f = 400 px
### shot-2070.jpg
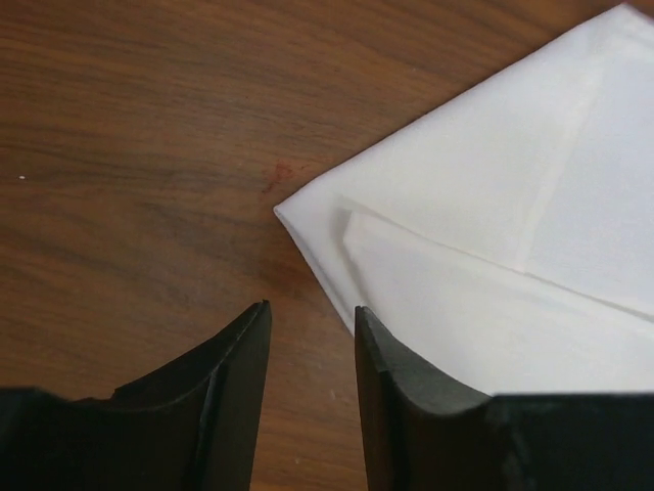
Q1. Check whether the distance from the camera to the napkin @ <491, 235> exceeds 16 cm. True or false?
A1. true

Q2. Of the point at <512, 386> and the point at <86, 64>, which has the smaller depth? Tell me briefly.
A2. The point at <86, 64>, it seems.

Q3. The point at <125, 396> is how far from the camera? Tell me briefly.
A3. The camera is 7.0 cm from the point at <125, 396>.

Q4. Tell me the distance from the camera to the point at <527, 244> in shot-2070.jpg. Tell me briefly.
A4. Estimated at 22.9 cm.

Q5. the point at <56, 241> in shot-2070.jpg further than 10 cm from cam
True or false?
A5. true

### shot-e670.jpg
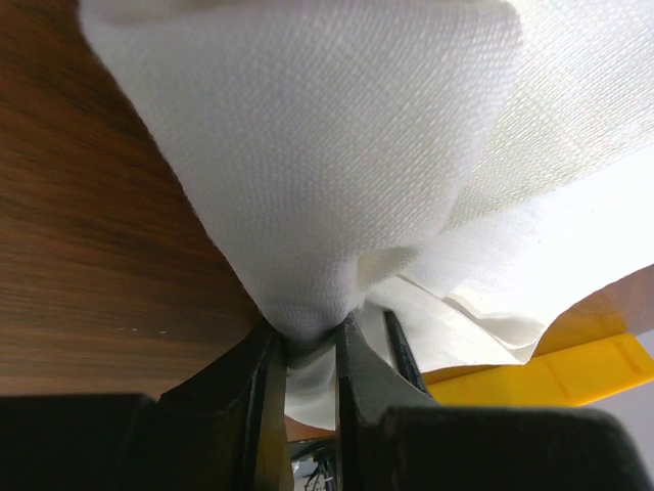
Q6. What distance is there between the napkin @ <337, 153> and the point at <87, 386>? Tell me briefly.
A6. Estimated: 15.3 cm.

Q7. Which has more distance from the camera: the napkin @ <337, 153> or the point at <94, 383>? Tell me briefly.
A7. The point at <94, 383> is further.

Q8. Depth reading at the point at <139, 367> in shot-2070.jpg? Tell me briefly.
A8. It's about 21.5 cm away.

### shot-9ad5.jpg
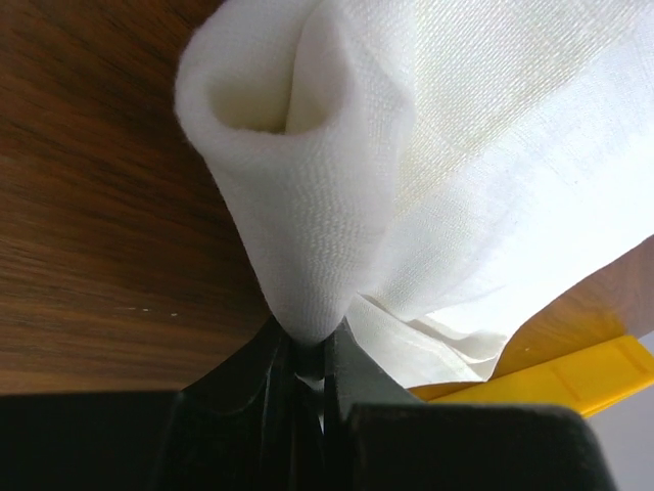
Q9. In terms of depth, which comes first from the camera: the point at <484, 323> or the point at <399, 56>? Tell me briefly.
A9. Pretty sure it's the point at <399, 56>.

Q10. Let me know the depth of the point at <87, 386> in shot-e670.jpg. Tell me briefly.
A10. That's 16.1 cm.

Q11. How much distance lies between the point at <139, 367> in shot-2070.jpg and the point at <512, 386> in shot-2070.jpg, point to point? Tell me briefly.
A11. The distance is about 21.7 cm.

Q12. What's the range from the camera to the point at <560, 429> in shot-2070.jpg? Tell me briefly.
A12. I'd estimate 3.2 cm.

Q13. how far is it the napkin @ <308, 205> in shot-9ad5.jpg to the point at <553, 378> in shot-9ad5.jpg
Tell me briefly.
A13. About 45.0 cm.

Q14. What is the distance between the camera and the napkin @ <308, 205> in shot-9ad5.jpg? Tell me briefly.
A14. Roughly 8.6 cm from the viewpoint.

